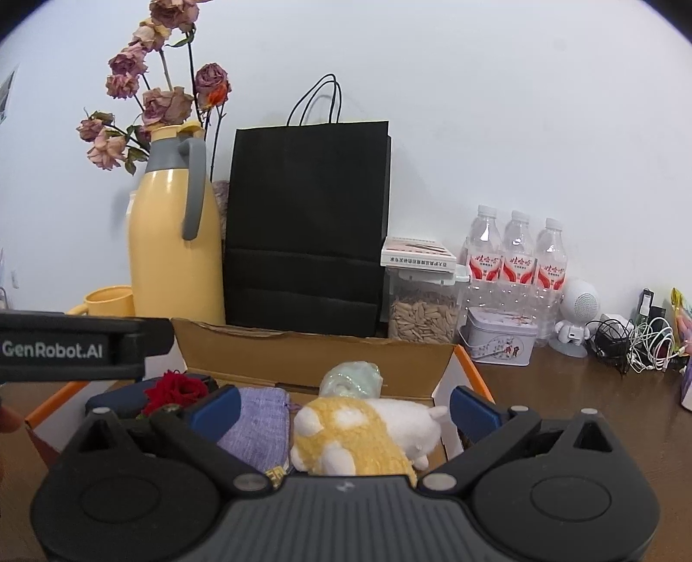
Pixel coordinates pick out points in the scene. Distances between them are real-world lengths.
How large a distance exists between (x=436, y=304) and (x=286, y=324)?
233 mm

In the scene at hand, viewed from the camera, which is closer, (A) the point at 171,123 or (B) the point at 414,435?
(B) the point at 414,435

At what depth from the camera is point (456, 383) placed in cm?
29.0

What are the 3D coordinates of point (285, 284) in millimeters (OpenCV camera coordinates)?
(-95, -42, 491)

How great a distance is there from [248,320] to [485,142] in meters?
0.509

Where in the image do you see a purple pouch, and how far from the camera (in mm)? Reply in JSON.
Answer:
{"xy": [259, 425], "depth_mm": 255}

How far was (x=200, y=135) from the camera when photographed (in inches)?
13.58

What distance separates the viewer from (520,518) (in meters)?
0.041

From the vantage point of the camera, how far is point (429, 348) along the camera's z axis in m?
0.323

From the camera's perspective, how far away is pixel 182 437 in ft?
0.226

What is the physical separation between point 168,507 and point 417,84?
619 millimetres

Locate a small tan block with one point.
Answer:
(276, 475)

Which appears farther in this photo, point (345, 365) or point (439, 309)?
point (439, 309)

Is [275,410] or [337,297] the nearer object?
[275,410]

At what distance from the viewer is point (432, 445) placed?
9.20 inches

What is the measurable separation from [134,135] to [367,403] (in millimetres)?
608

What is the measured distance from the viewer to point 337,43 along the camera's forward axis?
0.448 meters

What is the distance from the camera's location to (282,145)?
0.439 meters

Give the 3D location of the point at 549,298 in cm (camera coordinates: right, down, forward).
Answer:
(34.6, -2.2, 47.1)
